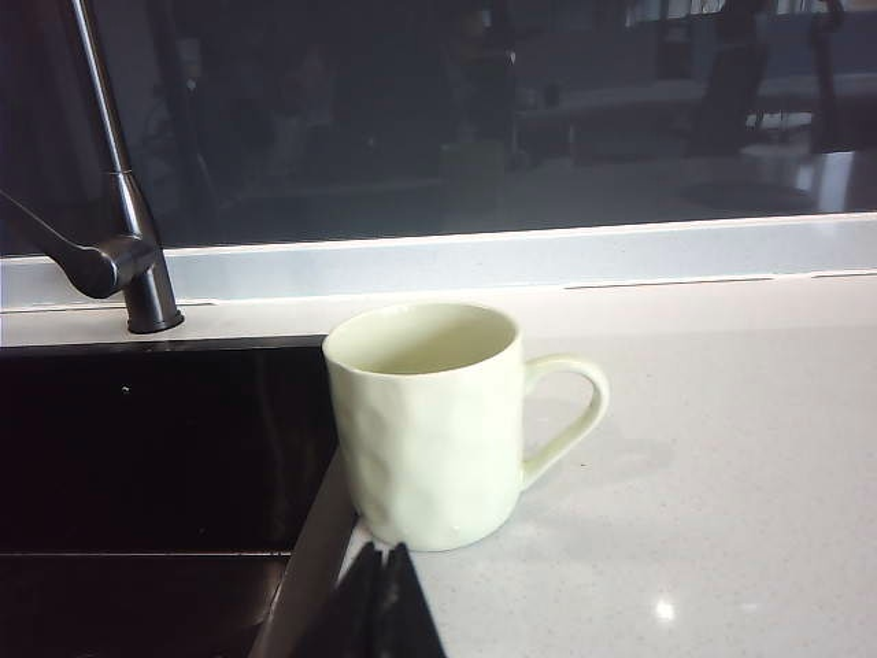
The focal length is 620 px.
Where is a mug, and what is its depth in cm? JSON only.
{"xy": [430, 380], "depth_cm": 25.4}
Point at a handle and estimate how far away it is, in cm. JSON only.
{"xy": [540, 366], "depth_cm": 28.5}
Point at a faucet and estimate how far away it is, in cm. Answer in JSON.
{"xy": [126, 263], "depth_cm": 52.3}
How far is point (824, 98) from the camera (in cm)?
56.0
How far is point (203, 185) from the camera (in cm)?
61.6
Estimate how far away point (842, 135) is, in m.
0.570
